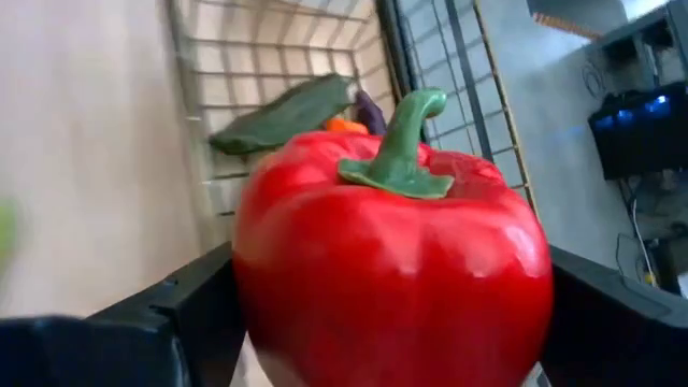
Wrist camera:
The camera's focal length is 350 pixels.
Q: How far apart are the fingertips and the red pepper @ 392,267 in cm?
A: 5
